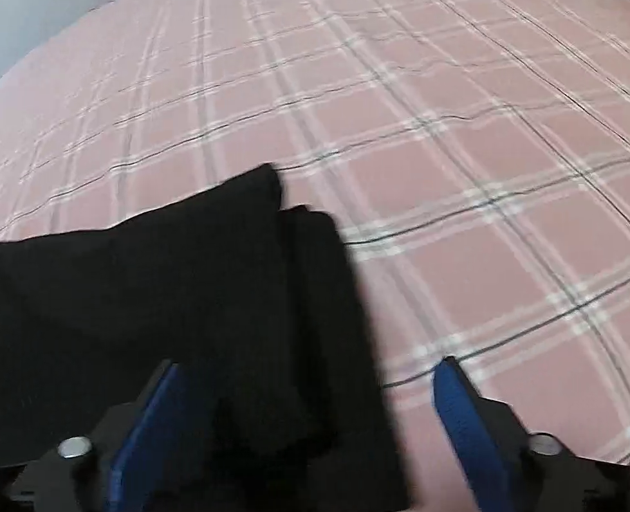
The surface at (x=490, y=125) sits 27 cm from the camera.
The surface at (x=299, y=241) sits 23 cm from the camera.
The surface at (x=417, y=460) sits 15 cm from the camera.
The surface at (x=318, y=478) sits 15 cm from the camera.
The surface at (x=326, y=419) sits 17 cm from the camera.
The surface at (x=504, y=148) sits 25 cm from the camera.
